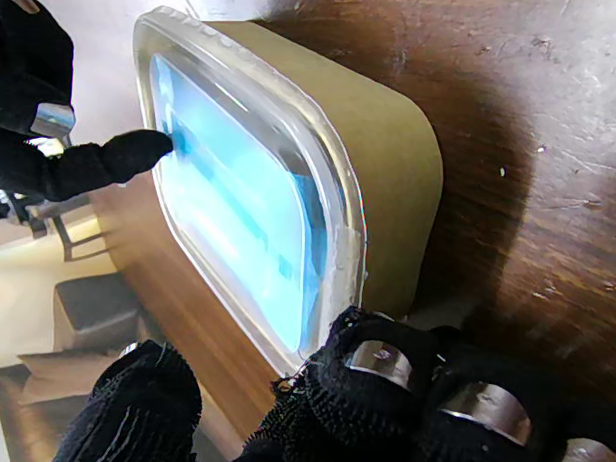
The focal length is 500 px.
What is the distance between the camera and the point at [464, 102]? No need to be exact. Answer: It's about 15 centimetres away.
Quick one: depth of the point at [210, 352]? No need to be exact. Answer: 48 centimetres.
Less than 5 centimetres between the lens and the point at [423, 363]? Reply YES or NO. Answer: NO
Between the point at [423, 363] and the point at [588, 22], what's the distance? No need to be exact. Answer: It's about 8 centimetres.
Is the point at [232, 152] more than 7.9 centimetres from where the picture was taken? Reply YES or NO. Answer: YES
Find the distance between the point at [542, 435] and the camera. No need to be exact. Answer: The camera is 9 centimetres from the point at [542, 435].
